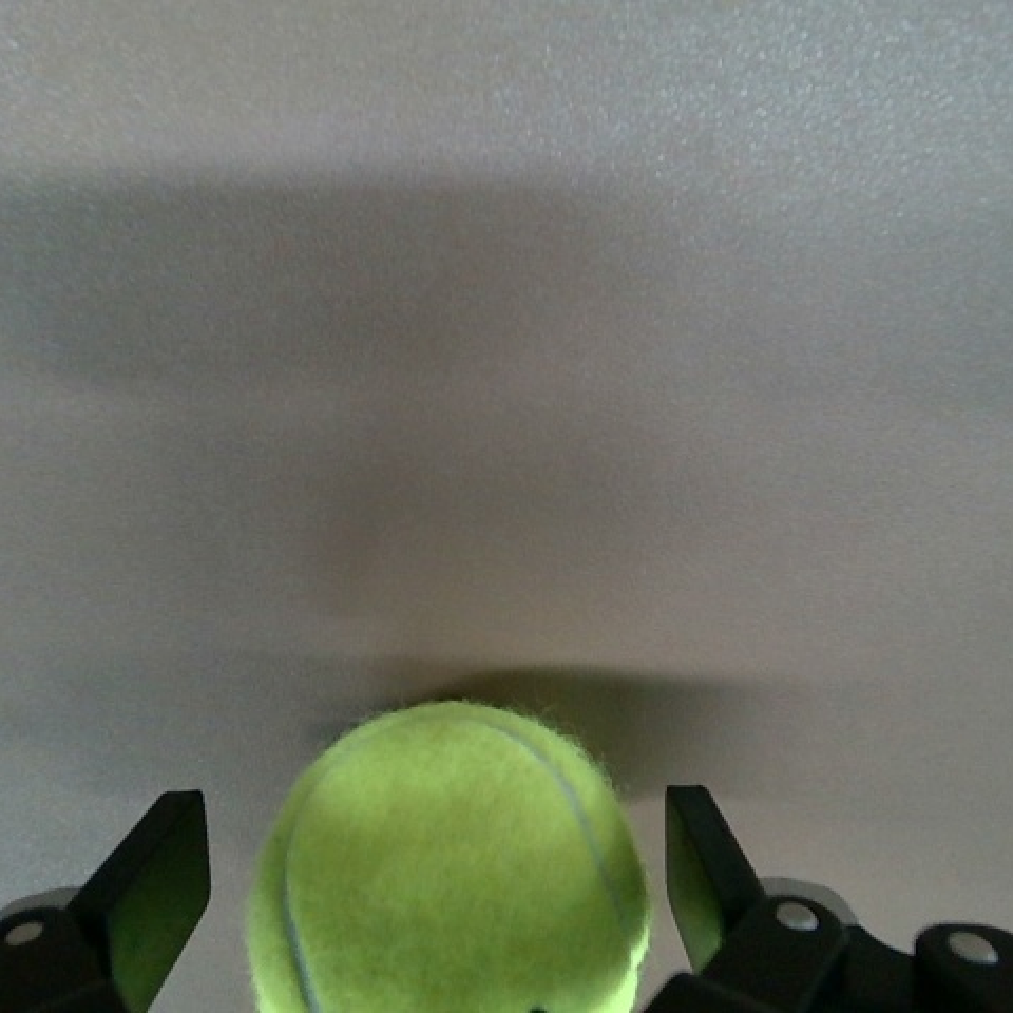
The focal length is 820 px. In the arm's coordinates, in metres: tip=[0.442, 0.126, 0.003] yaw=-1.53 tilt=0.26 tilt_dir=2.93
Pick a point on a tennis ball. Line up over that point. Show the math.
Tennis ball: pixel (450, 864)
Going straight down, the gripper lands at: (440, 785)
Offset right in the image ≈ 0.007 m
Offset up in the image ≈ 0.024 m (measured parallel to the ground, though from here the point appears below the landing spot)
Image right, in the arm's axes = (cos(yaw), sin(yaw)) = (cos(-1.53), sin(-1.53)) = (0.041, -0.999)
Image up, in the arm's axes = (-sin(yaw), cos(yaw)) = (0.999, 0.041)
Move = offset right · image right + offset up · image up = 0.007 · (0.041, -0.999) + 0.024 · (0.999, 0.041) = (0.024, -0.006) m
Goal = tip + move = (0.442, 0.126) + (0.024, -0.006) = (0.466, 0.120) m
Length of the move = √(0.024² + (-0.006)²) = 0.025 m
Already lined up (within 0.02 m)? 0.025 ≥ 0.02, so no
